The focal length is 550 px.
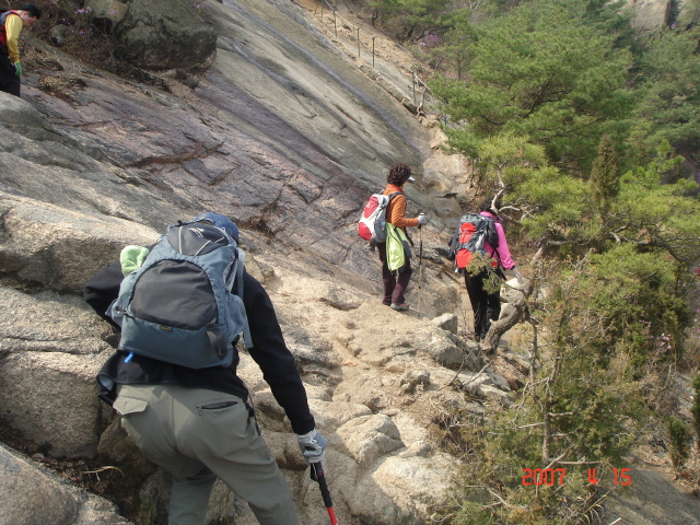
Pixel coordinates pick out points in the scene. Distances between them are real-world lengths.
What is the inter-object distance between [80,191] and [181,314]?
3463 mm

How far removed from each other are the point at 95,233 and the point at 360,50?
655 inches

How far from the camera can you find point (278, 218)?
8.05m

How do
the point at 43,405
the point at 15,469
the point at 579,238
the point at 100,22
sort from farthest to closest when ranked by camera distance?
1. the point at 100,22
2. the point at 579,238
3. the point at 43,405
4. the point at 15,469

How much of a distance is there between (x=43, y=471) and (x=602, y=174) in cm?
806

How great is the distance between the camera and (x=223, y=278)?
2.16 m

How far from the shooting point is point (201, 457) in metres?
2.13

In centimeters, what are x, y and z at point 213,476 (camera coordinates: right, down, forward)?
(-58, 91, 236)

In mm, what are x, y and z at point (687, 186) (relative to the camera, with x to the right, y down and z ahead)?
(5685, -1281, 9336)

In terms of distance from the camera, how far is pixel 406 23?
2364 centimetres

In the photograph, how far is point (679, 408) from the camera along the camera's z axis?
699cm

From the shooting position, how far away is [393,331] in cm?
509

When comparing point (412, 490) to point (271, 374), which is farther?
point (412, 490)

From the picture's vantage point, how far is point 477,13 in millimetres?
28031

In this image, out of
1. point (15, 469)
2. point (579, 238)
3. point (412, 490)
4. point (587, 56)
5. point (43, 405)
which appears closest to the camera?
point (15, 469)

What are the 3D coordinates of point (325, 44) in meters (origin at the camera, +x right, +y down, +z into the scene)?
(-0.73, -6.51, 16.53)

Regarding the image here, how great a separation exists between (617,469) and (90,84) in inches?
324

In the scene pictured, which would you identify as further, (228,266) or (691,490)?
(691,490)

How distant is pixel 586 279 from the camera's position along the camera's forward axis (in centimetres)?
339

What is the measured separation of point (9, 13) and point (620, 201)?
7.90m

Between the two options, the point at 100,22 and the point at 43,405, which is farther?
the point at 100,22

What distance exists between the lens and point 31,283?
10.1ft

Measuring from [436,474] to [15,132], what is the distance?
4.90 meters
